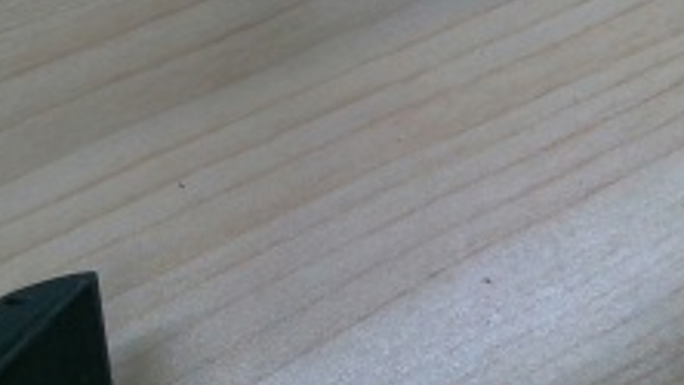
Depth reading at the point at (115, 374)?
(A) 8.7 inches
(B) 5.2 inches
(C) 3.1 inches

B

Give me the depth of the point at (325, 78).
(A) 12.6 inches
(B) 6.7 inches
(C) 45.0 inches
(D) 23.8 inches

B

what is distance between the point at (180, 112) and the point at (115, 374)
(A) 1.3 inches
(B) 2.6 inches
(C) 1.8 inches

B

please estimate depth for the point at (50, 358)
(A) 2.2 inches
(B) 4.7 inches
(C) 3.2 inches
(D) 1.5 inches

C

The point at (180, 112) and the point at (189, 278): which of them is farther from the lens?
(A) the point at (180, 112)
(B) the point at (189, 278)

A

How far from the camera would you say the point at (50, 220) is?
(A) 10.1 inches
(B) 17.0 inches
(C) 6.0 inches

C

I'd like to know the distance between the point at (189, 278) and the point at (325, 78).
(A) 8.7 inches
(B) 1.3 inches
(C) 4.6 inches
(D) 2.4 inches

D

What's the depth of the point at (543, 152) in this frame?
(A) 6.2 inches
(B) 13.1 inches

A

